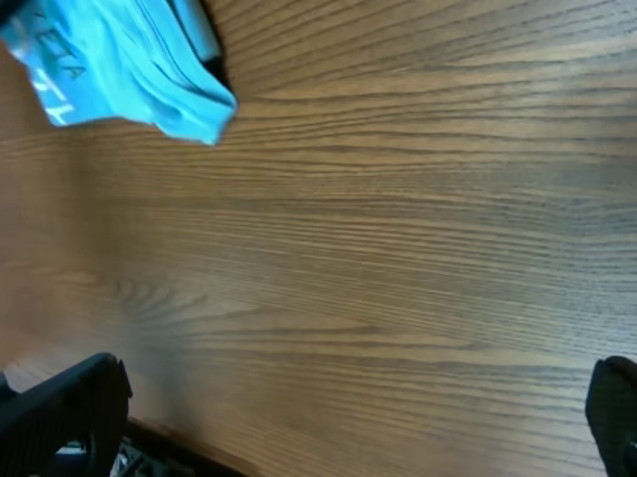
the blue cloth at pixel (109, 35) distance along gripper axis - 29.9 centimetres
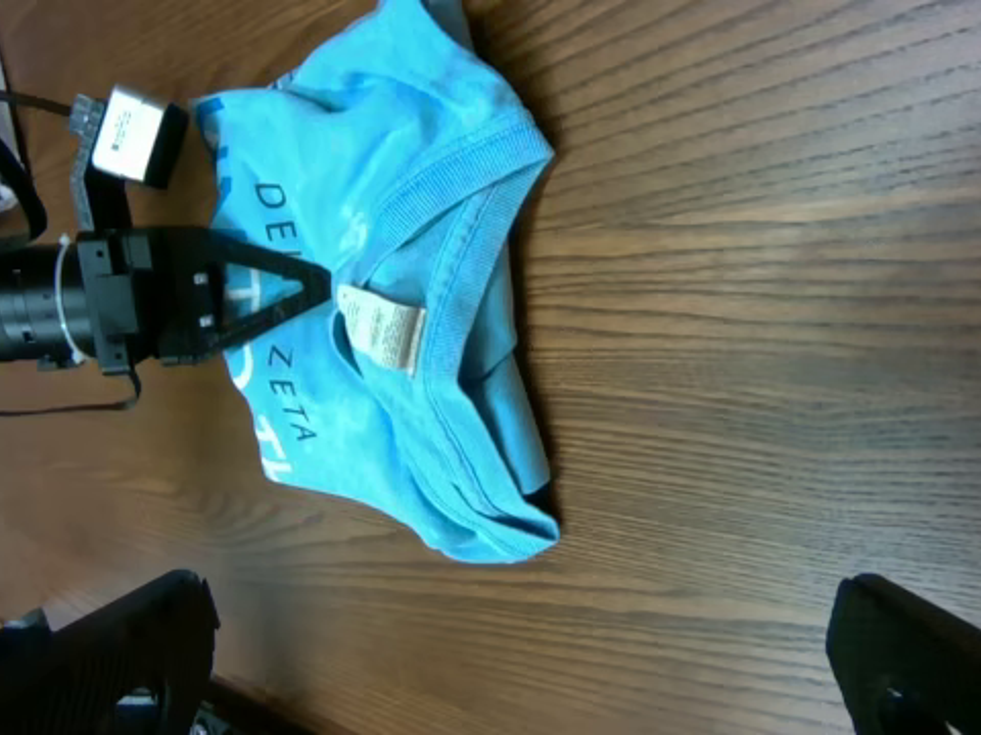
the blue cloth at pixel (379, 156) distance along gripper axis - 21.2 centimetres
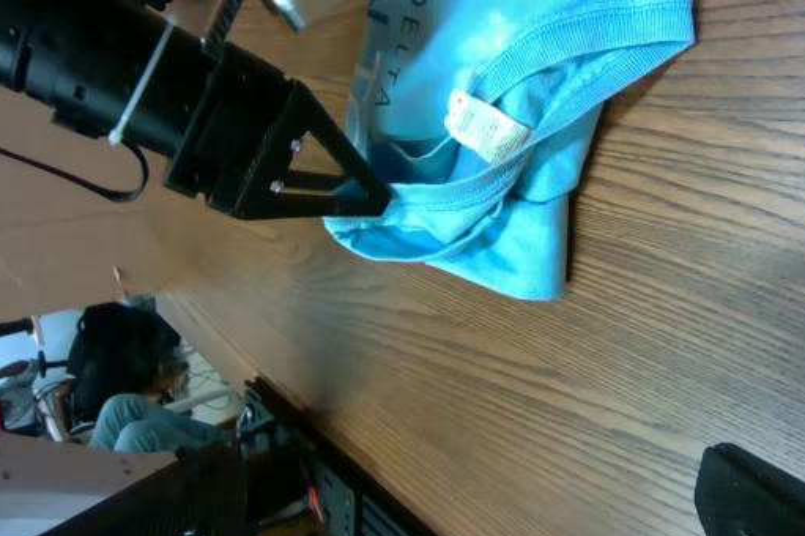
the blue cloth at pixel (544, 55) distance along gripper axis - 19.9 centimetres
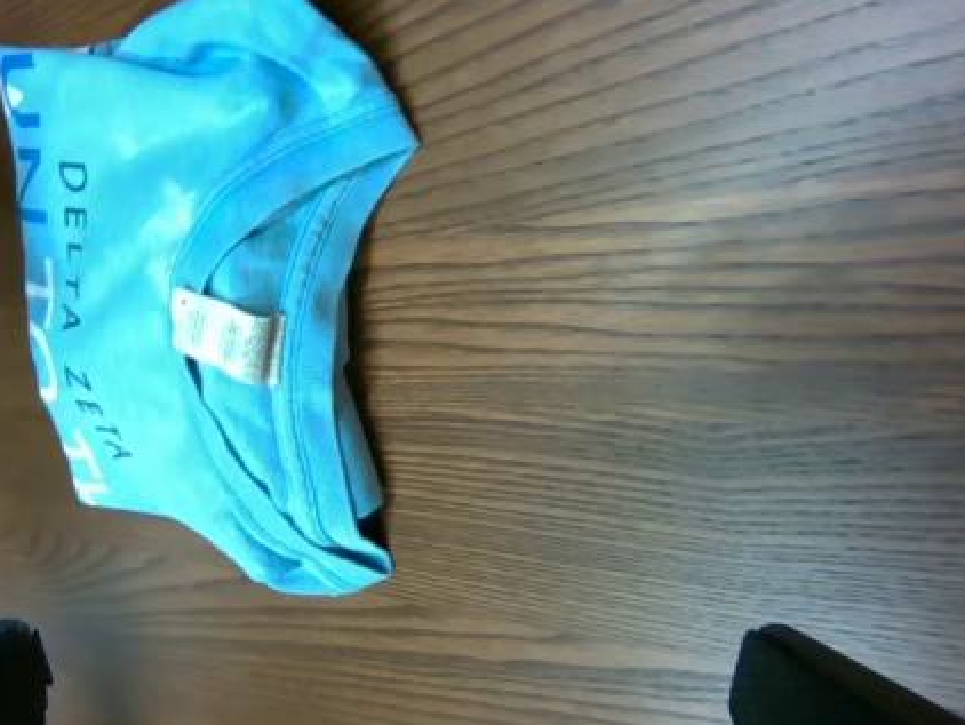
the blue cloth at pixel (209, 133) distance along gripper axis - 21.5 centimetres
